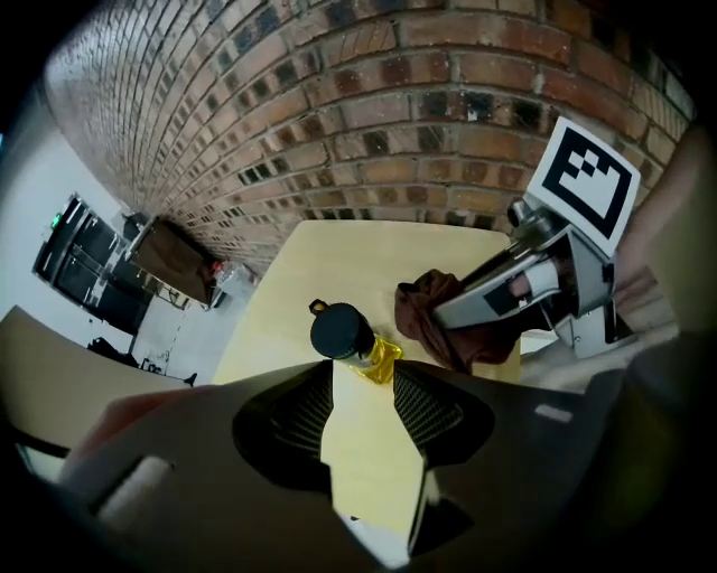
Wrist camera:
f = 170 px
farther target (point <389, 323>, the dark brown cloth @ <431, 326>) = point <389, 323>
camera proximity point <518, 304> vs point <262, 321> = point <518, 304>
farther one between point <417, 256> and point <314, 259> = point <314, 259>
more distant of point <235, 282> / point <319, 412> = point <235, 282>
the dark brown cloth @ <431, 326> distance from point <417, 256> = 23.1 cm
